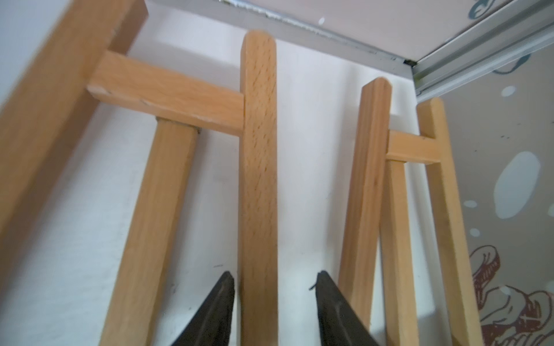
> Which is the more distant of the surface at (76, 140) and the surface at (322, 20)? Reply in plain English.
Of the surface at (76, 140) and the surface at (322, 20), the one with the larger depth is the surface at (322, 20).
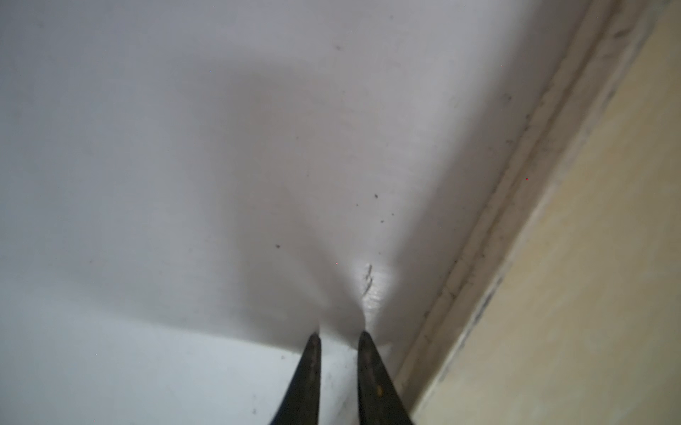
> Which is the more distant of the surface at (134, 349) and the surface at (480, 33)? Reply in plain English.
Of the surface at (134, 349) and the surface at (480, 33), the one with the larger depth is the surface at (134, 349).
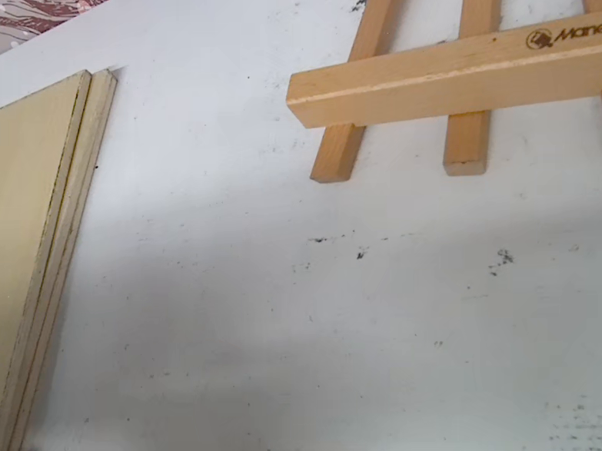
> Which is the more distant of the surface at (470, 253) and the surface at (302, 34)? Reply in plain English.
Of the surface at (470, 253) and the surface at (302, 34), the one with the larger depth is the surface at (302, 34).
